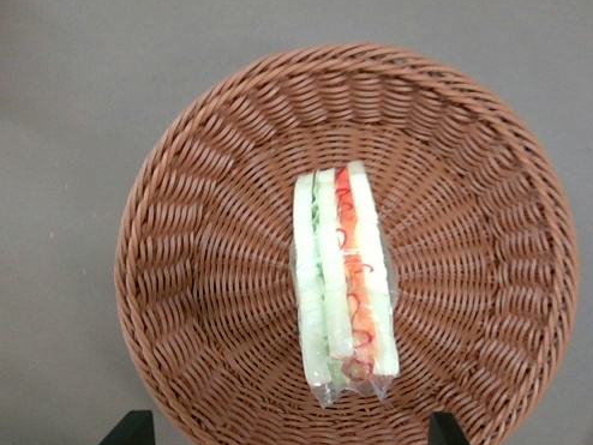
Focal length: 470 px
- If air were blown at the basket located at (207, 275) from the outside inward toward the photo's middle, which way would the basket located at (207, 275) be pushed, right or left?
= right
- If a hook dragged the basket located at (207, 275) horizontally until it reached the nearer side edge of the picture, would it move right or left?
= left
